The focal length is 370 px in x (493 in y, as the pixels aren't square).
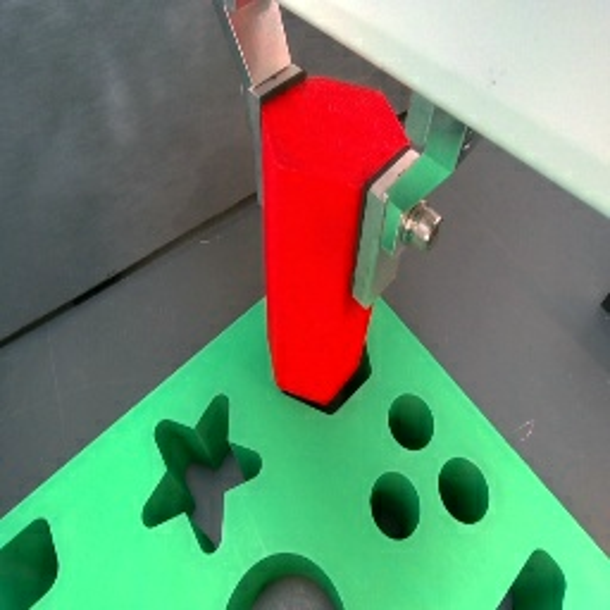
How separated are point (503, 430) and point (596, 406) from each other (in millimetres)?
62

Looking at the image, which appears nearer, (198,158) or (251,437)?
(251,437)

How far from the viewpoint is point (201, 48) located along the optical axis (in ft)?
0.98

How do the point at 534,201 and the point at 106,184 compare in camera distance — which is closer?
the point at 106,184

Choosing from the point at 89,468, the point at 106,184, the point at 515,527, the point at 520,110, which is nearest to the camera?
the point at 520,110

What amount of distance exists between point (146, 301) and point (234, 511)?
16.7cm

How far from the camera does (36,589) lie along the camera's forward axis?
0.19 meters

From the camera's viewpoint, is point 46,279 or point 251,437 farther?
point 46,279

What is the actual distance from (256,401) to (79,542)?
0.09 meters

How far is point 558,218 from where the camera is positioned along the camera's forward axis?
30.4cm

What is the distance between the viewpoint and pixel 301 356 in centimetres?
15.9

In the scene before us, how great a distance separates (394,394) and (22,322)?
0.27m

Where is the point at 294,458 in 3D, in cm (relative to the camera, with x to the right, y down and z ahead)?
(-0.2, 5.4, 17.8)

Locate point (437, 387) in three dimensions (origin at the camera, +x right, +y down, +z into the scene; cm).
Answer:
(7.1, 3.0, 19.0)

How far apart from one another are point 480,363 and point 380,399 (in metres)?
0.10

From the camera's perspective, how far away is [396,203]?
101 millimetres

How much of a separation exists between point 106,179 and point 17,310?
0.10 m

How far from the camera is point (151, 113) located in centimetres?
29.2

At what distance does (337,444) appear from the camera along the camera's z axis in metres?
0.18

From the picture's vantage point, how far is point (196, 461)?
22.9 cm

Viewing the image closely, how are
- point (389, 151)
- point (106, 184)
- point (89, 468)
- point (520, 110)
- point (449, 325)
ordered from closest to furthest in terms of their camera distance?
point (520, 110) < point (389, 151) < point (89, 468) < point (449, 325) < point (106, 184)

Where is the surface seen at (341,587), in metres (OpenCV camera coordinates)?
(0.018, 0.087, 0.153)

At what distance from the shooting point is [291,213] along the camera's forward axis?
0.385 ft
